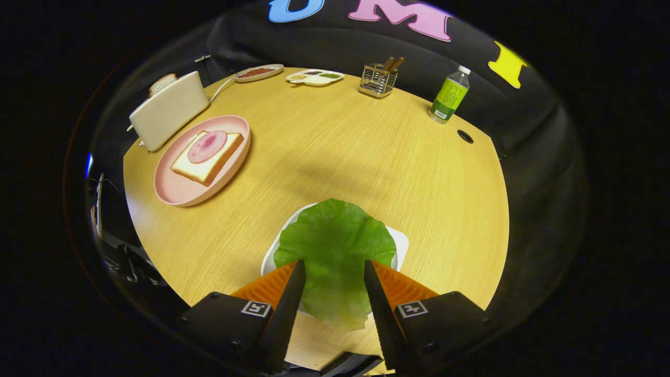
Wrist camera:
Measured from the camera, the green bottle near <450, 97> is 0.273 m away.
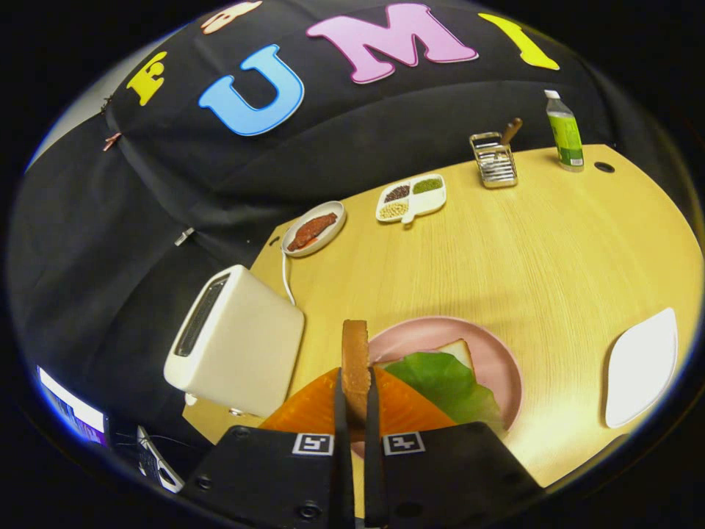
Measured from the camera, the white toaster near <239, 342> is 0.260 m away.
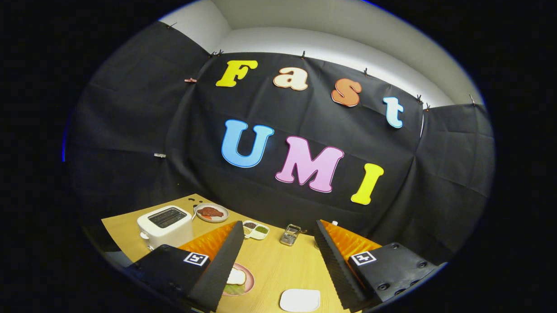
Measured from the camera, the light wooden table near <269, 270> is 0.392 m away.
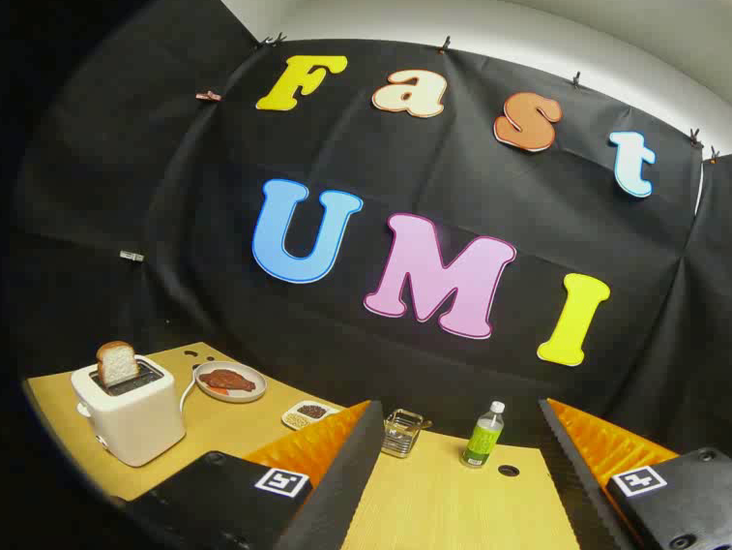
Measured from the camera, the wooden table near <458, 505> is 0.424 m away.
